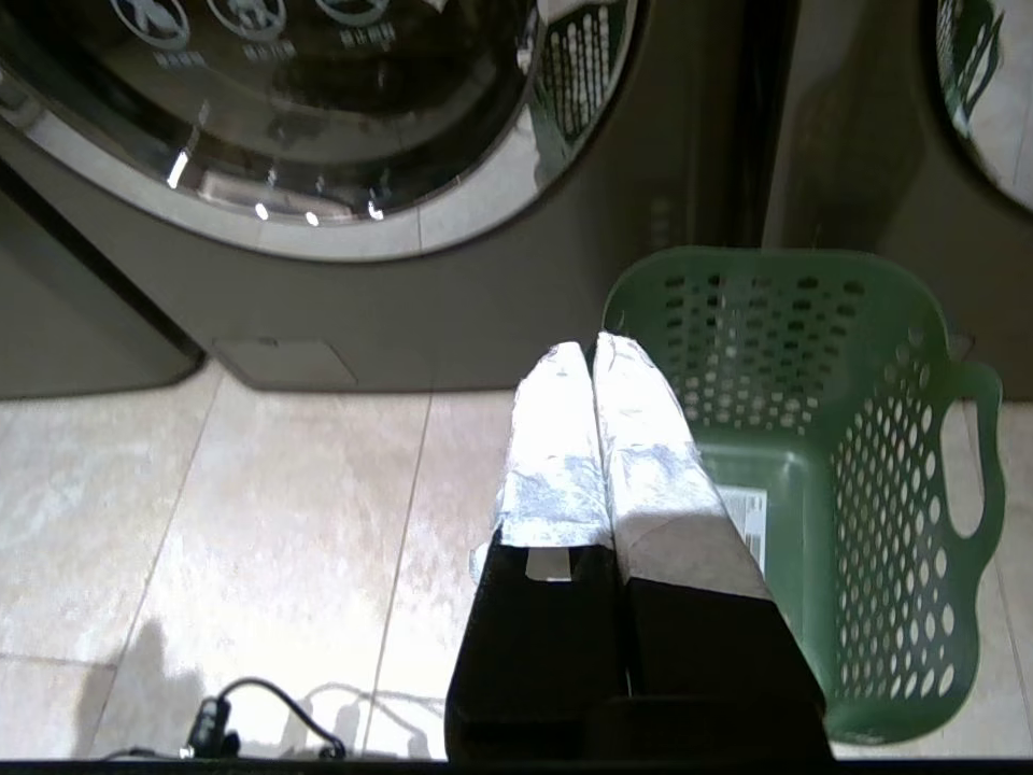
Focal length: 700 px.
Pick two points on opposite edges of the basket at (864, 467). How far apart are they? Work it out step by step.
Physical span ≈ 35.7 cm
Opposite edges: (744, 250), (976, 669)
Span in the image = sqrt((976 - 744)^2 + (669 - 250)^2) = 479 px
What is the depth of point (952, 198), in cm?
55.9
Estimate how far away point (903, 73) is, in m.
0.48
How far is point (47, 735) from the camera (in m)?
0.81
